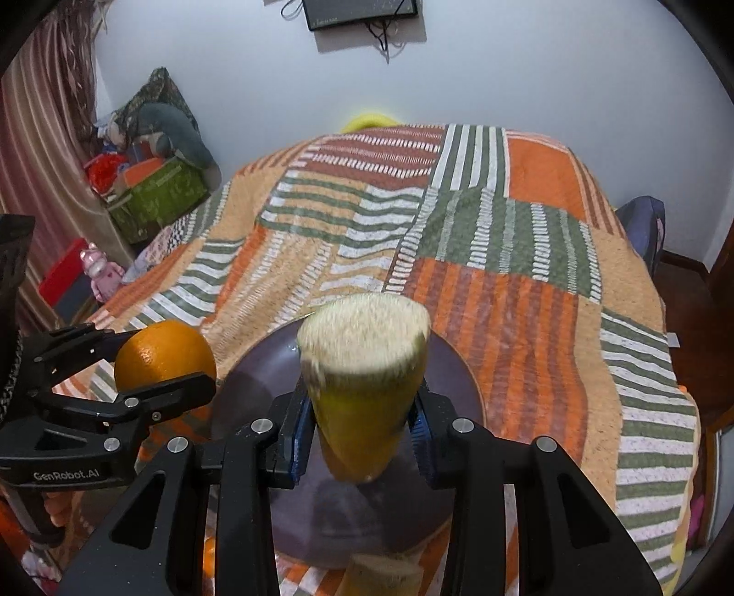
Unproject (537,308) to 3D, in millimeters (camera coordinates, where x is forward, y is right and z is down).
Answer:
(216, 158, 4)

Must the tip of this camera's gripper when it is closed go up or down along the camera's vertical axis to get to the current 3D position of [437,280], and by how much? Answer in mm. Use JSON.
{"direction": "up", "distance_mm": 58}

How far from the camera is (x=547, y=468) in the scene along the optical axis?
0.170 feet

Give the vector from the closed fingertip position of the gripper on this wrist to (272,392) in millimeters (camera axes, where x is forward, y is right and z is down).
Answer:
(72, -67, 30)

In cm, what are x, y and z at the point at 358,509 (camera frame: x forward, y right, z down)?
(13.6, 0.0, 12.2)

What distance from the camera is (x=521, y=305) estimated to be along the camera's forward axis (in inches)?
8.67

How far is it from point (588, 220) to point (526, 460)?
34.7 cm

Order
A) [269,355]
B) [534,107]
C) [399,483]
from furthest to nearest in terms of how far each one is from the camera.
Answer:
1. [534,107]
2. [269,355]
3. [399,483]

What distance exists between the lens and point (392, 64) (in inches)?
29.84

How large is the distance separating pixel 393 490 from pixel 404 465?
0.68 inches

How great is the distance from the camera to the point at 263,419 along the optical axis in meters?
0.078

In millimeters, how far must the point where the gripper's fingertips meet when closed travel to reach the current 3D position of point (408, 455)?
67

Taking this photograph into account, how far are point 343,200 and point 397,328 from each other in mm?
297

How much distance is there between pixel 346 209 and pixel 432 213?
0.104 meters

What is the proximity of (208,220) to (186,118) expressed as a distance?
1.158 m

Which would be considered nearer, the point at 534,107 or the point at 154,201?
the point at 534,107

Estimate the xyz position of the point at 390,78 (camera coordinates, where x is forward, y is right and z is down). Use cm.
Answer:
(80.2, 11.5, -83.7)

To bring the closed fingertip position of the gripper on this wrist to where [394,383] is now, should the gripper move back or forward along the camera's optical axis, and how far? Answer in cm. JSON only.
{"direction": "back", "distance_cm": 6.2}

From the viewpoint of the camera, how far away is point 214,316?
27.5 centimetres

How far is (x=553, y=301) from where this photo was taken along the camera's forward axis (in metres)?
0.214

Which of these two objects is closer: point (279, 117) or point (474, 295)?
point (474, 295)

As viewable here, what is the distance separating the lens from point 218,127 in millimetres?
1085

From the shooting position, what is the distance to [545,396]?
6.27 inches

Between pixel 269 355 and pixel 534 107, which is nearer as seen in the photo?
pixel 269 355

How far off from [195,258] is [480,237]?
1.245ft

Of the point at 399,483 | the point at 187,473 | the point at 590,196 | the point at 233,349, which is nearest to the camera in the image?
the point at 187,473

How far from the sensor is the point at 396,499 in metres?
0.136
